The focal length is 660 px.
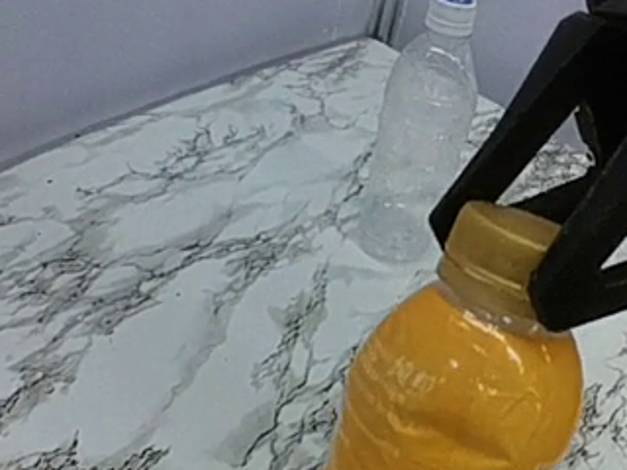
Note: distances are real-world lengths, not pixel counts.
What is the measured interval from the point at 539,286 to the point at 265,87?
2.013 ft

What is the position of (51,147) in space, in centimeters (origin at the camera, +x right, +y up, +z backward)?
(-25.2, 8.4, -60.2)

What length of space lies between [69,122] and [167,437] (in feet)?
1.20

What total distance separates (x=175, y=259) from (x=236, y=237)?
53mm

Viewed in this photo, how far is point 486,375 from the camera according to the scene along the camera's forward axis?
0.14 m

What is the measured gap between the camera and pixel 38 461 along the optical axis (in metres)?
0.36

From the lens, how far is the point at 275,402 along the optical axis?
41.1cm

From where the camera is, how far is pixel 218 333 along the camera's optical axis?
1.469ft

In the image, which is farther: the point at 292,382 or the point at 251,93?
the point at 251,93

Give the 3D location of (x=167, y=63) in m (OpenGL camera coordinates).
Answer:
(-0.157, 0.181, -0.678)

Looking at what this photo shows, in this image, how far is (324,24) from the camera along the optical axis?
2.700ft

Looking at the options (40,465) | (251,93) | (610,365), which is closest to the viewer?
(40,465)

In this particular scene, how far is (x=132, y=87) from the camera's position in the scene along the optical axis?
2.166 ft

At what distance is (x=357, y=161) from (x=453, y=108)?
0.20 meters

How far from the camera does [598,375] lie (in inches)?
17.81

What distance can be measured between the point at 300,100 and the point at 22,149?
29.3 centimetres

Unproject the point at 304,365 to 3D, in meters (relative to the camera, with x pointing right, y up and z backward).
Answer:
(-0.007, -0.087, -0.437)

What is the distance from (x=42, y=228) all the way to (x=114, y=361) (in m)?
0.15

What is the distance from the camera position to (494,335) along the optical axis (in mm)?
148

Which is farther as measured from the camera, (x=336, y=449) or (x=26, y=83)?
(x=26, y=83)

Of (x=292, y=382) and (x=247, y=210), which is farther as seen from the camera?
(x=247, y=210)

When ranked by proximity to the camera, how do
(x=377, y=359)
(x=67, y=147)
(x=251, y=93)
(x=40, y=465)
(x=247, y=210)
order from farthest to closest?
(x=251, y=93) > (x=67, y=147) > (x=247, y=210) > (x=40, y=465) > (x=377, y=359)

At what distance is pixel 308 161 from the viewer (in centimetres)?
61.6
